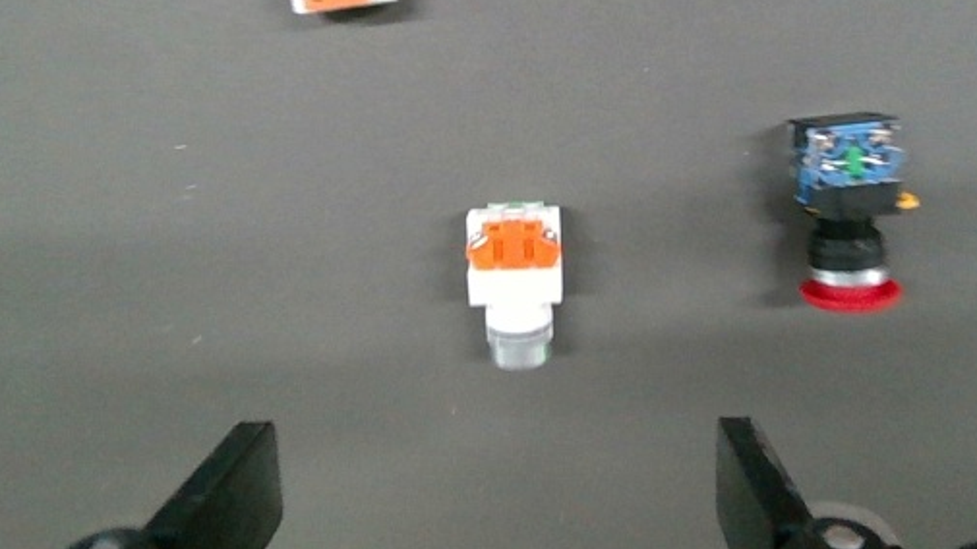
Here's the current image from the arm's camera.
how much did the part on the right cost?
can't tell from the photo
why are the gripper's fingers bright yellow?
they aren't yellow, the gripper's fingers are black.
Please say distance from gripper finger tip until the point seen at (513, 275). Use cm.
12.9cm.
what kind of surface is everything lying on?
it's a plain, flat grey surface.
